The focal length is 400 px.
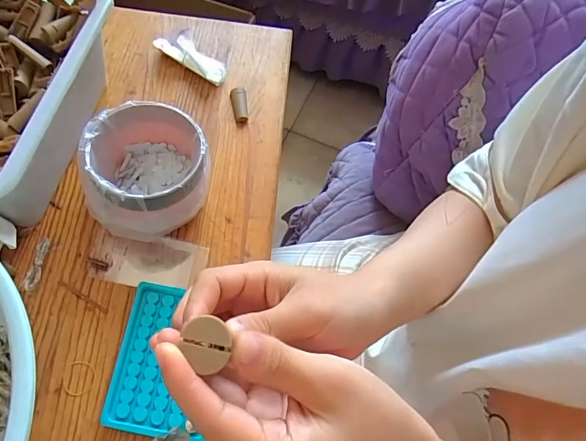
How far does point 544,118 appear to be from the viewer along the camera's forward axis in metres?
0.303

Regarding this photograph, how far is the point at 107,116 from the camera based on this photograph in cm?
38.3

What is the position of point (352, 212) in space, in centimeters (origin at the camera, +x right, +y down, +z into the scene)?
(8.2, -1.0, 61.9)

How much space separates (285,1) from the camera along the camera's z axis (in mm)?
1117

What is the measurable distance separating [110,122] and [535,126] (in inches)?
13.97

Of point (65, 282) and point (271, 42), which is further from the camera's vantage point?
point (271, 42)

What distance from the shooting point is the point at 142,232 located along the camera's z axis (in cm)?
38.2

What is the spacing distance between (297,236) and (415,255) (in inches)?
15.94

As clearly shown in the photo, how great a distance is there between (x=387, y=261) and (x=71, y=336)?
0.975ft

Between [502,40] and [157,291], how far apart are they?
1.283 feet

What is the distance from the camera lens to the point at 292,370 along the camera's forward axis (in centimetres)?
17.3

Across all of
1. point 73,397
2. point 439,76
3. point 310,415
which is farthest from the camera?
point 439,76

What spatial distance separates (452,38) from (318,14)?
76.1 cm

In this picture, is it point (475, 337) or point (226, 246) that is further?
point (226, 246)

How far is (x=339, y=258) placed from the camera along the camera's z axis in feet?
1.655

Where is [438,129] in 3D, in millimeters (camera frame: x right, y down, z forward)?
(146, -93, 455)

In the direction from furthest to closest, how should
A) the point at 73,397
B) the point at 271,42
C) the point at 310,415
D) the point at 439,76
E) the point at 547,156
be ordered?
1. the point at 271,42
2. the point at 439,76
3. the point at 73,397
4. the point at 547,156
5. the point at 310,415

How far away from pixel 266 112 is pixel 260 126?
26 millimetres

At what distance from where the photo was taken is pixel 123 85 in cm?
51.4

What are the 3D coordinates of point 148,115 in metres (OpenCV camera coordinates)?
(-0.155, -0.111, 0.411)

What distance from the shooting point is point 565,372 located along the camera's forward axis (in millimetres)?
223

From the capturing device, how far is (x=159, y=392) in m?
0.346

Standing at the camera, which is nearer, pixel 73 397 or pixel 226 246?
pixel 73 397
